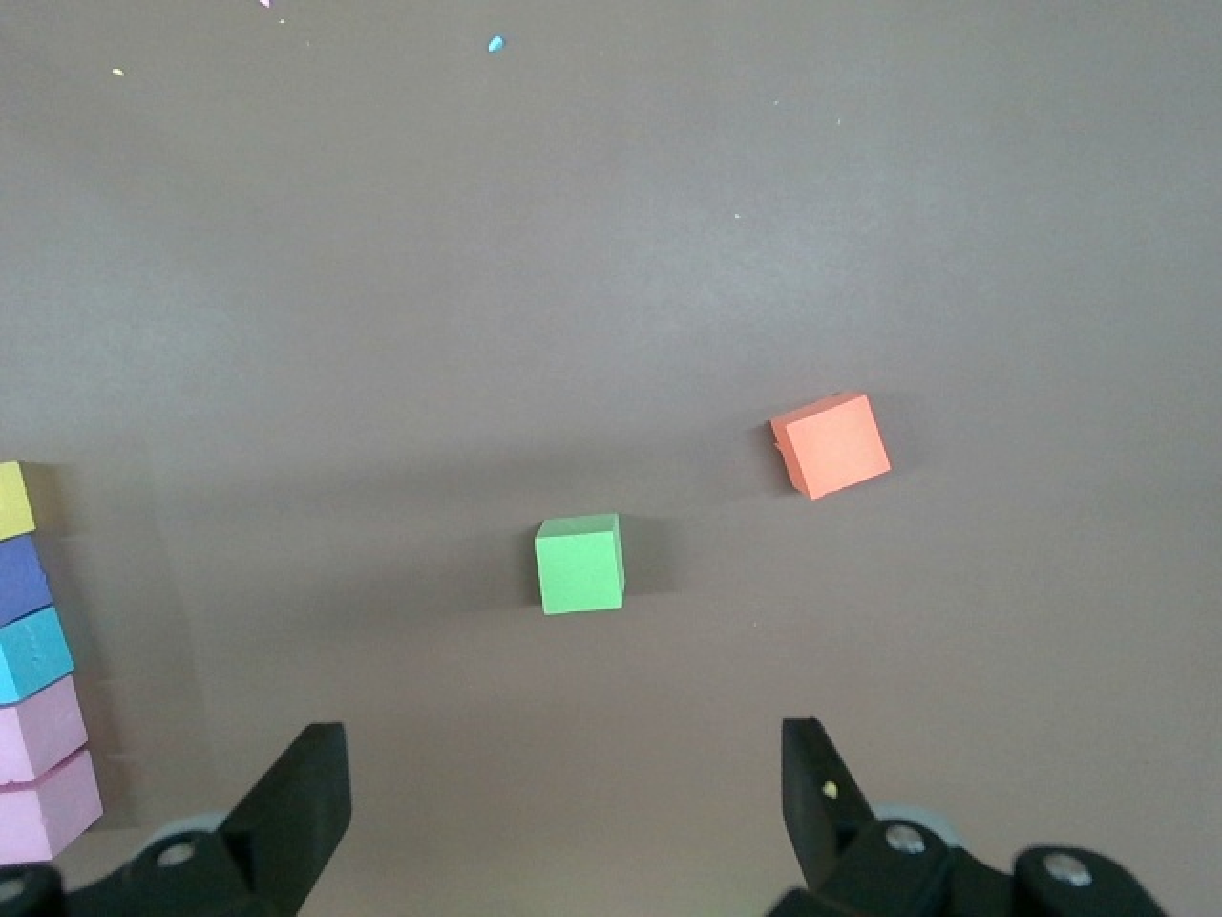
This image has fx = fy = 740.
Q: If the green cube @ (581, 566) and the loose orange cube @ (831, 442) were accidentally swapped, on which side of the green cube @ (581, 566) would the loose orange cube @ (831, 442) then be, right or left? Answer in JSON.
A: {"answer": "left"}
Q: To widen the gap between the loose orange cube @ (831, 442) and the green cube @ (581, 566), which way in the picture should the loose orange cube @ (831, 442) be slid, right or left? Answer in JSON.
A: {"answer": "right"}
